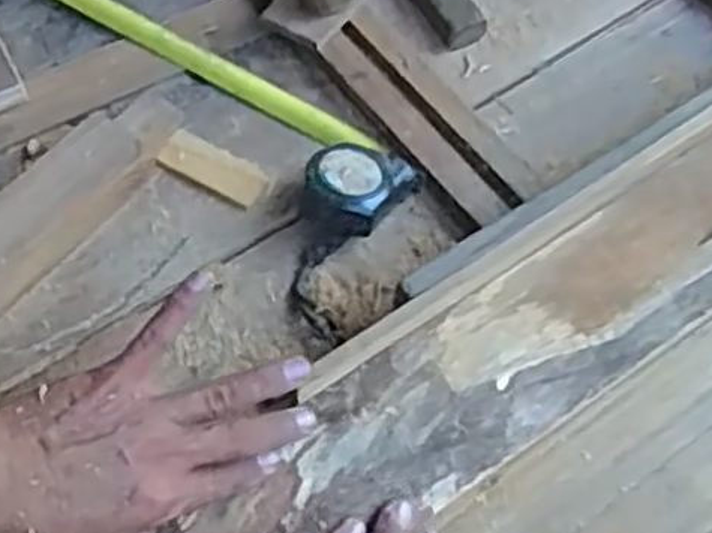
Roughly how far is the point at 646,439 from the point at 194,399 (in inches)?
10.47

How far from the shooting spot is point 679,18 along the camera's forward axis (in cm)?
75.5

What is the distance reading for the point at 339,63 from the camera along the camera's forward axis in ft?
2.335

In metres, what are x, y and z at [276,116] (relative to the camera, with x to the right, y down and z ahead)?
(-0.057, -0.108, 0.710)

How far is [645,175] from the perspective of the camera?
637 millimetres

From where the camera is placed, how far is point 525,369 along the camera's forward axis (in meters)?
0.583

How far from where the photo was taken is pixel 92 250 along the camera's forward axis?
2.133ft

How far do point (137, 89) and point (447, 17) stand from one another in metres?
0.231

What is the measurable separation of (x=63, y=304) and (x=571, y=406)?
31.5 cm

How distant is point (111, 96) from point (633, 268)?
0.371 metres

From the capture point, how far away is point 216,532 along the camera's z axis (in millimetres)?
547

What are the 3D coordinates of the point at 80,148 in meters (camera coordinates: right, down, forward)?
(-0.183, -0.078, 0.656)

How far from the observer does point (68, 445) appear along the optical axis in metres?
0.473

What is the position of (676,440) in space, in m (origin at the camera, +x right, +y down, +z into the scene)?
(0.183, 0.099, 0.604)

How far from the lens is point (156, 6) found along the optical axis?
0.753 meters

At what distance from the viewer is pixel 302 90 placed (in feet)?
2.370

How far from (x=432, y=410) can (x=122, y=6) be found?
39.1 cm
